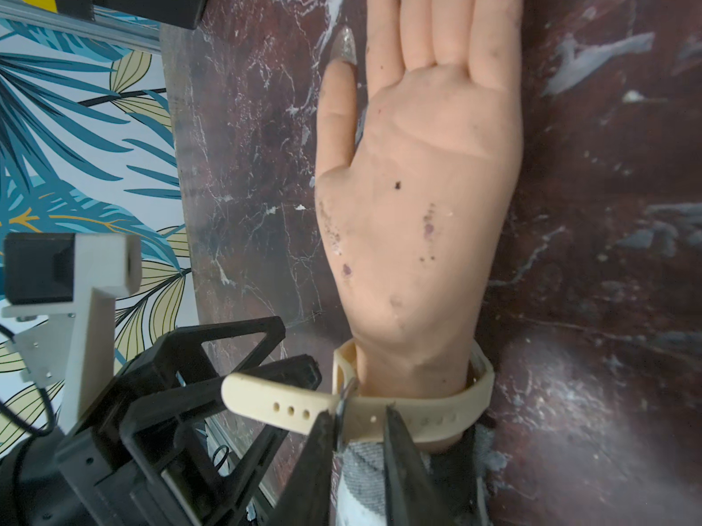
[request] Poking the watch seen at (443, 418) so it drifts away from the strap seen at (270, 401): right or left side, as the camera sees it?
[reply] left
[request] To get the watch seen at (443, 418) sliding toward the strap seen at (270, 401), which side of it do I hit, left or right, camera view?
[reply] right
